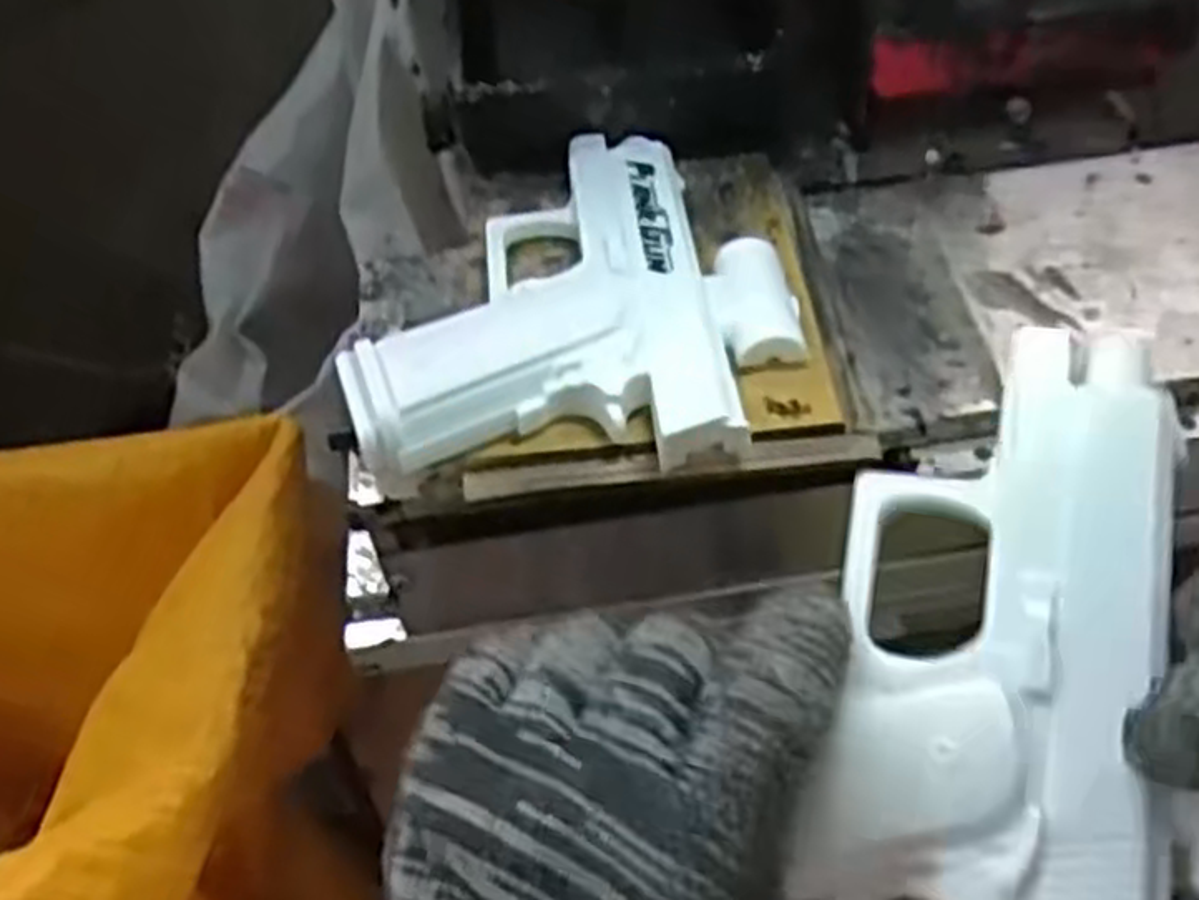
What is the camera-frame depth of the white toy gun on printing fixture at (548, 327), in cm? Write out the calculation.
Opposite edges: (335, 357), (807, 357)
True span across the line of sight ≈ 14.1 cm
Span in pixels = 807 - 335 = 472 px
Focal length ≈ 1170 px
Depth = focal length · true span / span in pixels = 1170 · 14.1 / 472 = 35.0 cm
